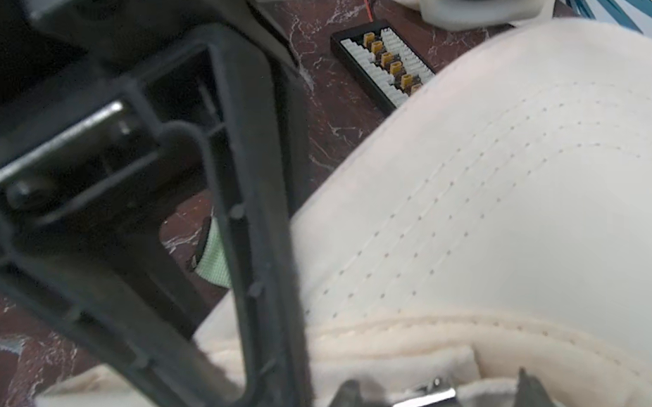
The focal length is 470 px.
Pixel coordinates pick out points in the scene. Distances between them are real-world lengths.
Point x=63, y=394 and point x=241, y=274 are 2 inches apart.
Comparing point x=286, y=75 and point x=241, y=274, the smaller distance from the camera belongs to point x=241, y=274.
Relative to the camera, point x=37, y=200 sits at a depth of 4 inches.
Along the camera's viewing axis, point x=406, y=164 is 4 inches out.
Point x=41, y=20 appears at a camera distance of 3 inches.
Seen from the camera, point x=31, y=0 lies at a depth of 3 inches.
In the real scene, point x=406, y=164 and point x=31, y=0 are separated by 3 inches, point to point.
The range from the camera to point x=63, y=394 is 5 inches.
